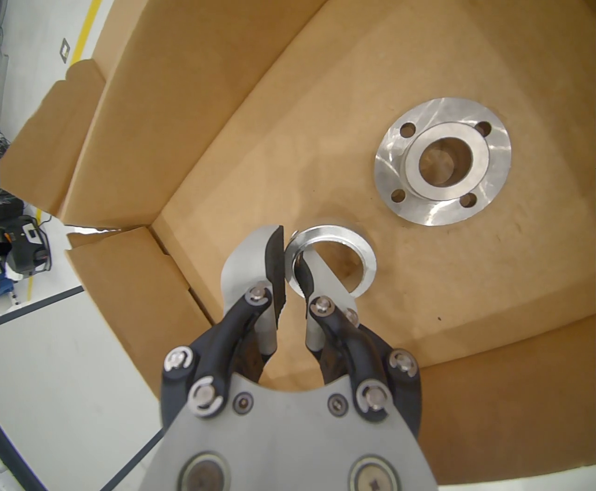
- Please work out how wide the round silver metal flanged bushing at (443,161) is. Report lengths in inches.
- 2.2 inches
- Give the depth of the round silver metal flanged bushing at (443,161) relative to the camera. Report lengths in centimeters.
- 10.3 centimeters
